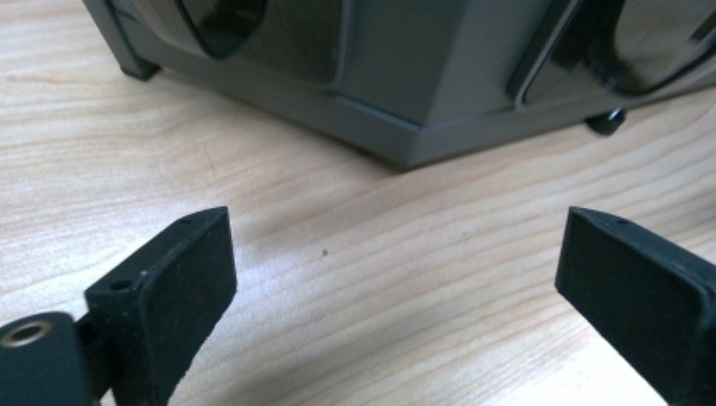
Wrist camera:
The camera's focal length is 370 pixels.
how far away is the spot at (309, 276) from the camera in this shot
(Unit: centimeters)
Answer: 14.5 cm
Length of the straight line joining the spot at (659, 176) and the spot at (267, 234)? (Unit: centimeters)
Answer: 21.8 cm
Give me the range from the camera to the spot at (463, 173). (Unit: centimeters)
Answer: 18.9 cm
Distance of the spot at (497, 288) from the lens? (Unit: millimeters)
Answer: 159 mm
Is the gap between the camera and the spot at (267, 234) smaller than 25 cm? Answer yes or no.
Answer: yes
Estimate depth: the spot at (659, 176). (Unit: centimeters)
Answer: 20.7 cm
